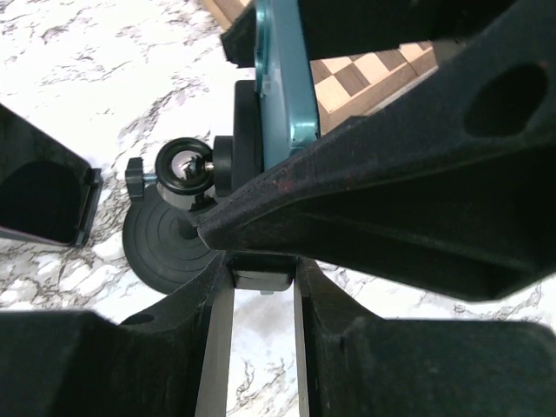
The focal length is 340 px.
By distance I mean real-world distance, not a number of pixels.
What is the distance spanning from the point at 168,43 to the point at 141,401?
0.376m

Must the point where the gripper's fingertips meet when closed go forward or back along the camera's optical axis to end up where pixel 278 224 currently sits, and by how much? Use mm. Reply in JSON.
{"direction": "back", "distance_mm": 64}

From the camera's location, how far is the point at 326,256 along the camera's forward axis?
0.305ft

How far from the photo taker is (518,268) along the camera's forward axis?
2.71 inches

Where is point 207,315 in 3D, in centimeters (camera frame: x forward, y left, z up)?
(8.2, 1.8, -2.5)

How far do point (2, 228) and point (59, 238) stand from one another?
0.162ft

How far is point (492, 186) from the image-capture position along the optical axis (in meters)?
0.066

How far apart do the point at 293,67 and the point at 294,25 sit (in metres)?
0.014

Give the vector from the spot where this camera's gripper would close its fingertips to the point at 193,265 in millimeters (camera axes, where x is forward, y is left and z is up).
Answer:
(140, 68, -26)

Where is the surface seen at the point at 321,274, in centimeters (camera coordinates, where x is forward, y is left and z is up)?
(10.9, -1.3, -2.0)

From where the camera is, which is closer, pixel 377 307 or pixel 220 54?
pixel 377 307

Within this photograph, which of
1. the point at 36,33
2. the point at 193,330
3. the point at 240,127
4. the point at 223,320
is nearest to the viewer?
the point at 193,330

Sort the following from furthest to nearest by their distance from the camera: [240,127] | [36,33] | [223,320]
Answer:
[36,33] → [240,127] → [223,320]

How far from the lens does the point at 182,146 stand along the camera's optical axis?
0.484 ft

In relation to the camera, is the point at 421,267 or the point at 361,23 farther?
the point at 361,23

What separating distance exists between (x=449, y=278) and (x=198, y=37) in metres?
0.366

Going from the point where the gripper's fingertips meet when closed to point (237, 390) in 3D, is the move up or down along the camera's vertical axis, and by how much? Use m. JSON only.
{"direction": "down", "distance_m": 0.134}

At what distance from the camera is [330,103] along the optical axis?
0.347 metres

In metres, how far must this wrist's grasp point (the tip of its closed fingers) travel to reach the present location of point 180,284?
0.162

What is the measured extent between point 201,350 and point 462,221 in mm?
63

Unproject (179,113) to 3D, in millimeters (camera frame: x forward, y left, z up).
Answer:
(337, 100, 99)

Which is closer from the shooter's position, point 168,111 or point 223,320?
point 223,320

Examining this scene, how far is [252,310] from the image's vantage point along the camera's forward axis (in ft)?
1.014

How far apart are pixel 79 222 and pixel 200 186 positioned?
0.194 metres

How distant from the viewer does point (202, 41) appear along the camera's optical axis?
1.185ft

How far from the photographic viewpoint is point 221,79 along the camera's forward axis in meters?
0.356

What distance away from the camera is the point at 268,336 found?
307 millimetres
